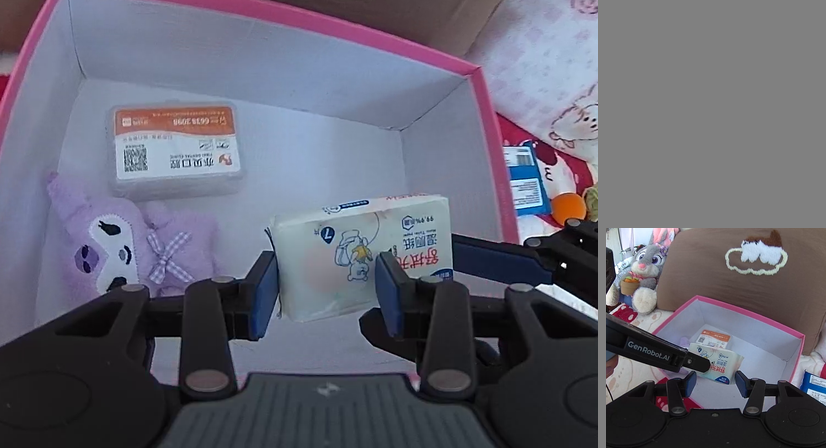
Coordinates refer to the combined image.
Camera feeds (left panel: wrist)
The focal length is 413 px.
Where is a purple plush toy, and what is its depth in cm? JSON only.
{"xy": [123, 250], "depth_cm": 20.5}
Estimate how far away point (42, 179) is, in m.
0.21
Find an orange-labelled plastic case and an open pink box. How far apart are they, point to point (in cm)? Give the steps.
Orange-labelled plastic case: at (175, 150), depth ≈ 24.7 cm
Open pink box: at (267, 8), depth ≈ 22.6 cm
Offset across the image ≈ 10.2 cm
Depth offset = 24.7 - 22.6 = 2.1 cm
Distance = √(offset across the image² + depth offset²) = √(10.2² + 2.1²) = 10.4 cm
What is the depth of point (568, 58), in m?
0.36
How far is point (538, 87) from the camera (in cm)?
39.3
